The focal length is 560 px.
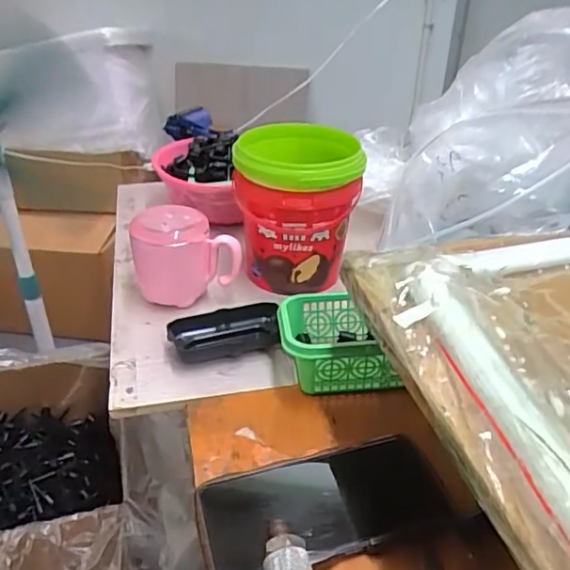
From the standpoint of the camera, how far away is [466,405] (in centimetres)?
28.5

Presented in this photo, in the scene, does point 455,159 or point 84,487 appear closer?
point 455,159

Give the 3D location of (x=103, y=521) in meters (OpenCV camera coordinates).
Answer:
(-0.217, 0.284, 0.675)

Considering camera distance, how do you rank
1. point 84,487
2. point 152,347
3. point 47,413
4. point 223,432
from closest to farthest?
point 223,432, point 152,347, point 84,487, point 47,413

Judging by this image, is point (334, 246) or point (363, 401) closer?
point (363, 401)

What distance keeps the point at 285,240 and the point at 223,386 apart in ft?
0.544

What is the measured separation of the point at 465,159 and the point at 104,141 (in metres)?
1.250

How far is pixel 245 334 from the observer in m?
0.554

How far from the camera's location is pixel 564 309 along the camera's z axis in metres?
0.362

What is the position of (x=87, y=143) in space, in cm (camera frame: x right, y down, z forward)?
(-58.6, -41.9, 166.4)

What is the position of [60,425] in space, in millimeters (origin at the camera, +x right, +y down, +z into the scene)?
(-380, 238, 953)

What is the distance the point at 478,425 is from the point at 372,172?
1.589ft

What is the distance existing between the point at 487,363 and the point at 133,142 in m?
1.535

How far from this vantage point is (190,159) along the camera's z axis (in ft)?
2.485

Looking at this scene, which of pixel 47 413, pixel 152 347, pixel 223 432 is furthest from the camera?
pixel 47 413

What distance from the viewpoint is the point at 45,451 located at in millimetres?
878

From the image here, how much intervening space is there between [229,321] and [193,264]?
0.223 ft

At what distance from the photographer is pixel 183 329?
1.762 feet

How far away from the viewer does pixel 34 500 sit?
809 millimetres

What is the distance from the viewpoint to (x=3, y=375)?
2.930 ft

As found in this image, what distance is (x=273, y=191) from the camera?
1.792 ft

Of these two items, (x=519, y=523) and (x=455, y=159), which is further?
(x=455, y=159)

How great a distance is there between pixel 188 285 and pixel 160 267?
0.036 meters
